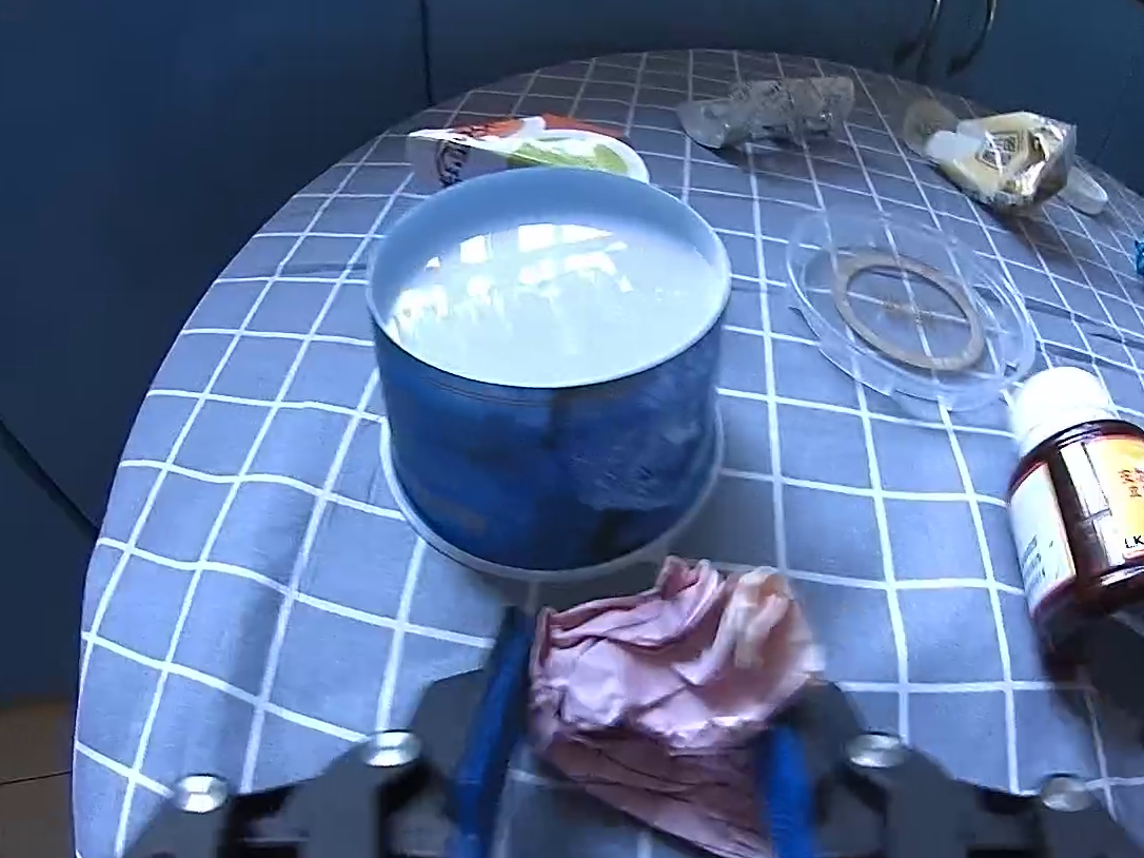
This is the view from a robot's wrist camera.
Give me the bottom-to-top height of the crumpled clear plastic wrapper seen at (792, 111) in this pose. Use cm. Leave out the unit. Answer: 3.2
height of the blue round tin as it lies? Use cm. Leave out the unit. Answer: 5.0
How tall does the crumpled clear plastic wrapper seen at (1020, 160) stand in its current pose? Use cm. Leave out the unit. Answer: 4.9
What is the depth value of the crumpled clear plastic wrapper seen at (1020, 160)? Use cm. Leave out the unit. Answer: 23.2
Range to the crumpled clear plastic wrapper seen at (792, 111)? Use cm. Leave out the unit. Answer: 24.0
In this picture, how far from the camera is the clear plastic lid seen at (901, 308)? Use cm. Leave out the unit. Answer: 20.0
